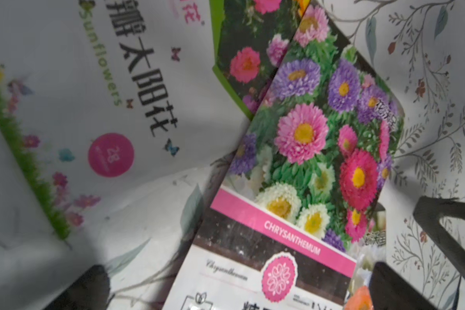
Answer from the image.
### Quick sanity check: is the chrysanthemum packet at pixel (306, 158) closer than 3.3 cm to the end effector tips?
No.

